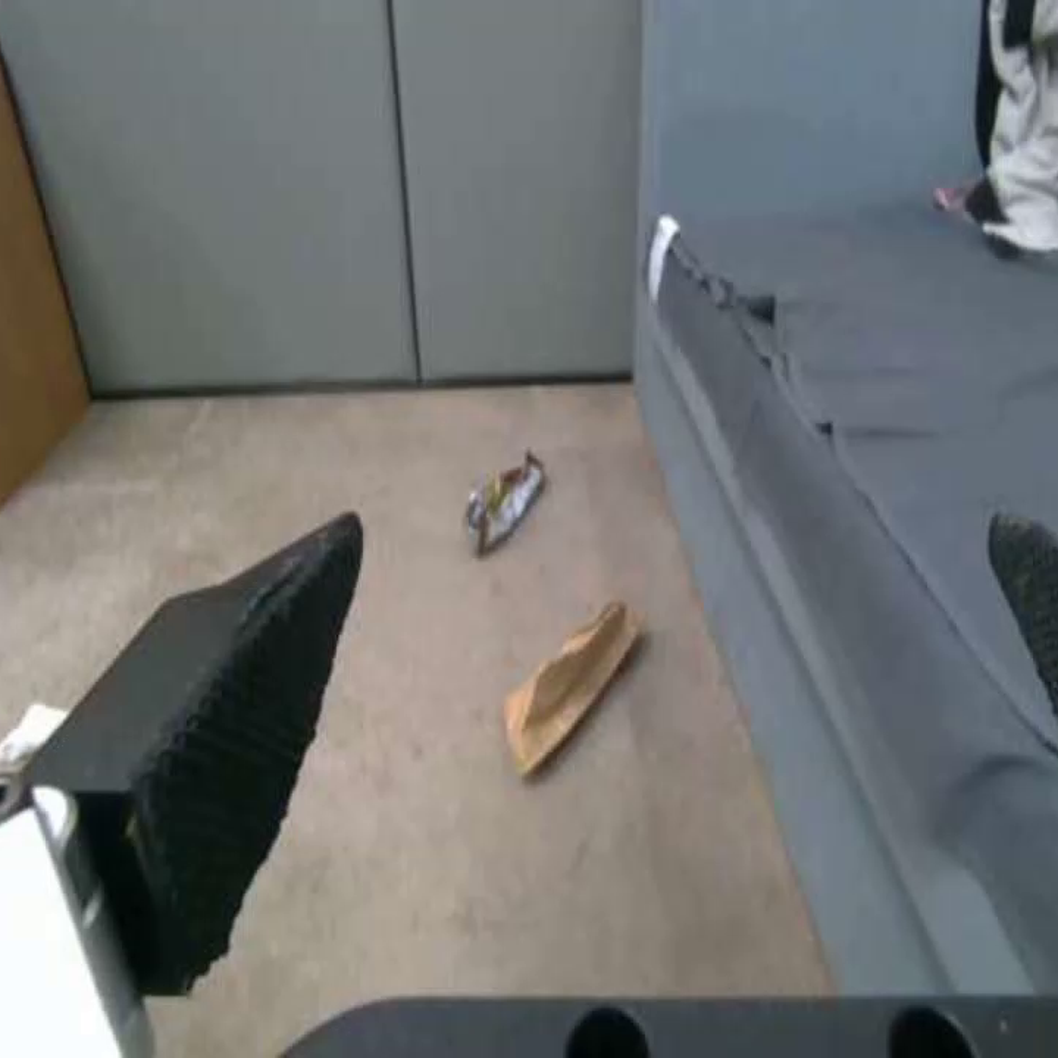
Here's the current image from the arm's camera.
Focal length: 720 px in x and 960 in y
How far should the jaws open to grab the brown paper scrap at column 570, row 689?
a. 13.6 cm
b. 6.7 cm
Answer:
b
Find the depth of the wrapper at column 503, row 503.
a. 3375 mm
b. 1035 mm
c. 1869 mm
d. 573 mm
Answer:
b
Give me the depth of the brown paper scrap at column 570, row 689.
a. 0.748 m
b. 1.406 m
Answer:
a
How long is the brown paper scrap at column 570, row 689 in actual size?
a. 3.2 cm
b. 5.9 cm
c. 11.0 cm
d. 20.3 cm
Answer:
d
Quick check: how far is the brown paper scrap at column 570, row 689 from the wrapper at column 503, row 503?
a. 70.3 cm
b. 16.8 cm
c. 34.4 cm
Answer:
c
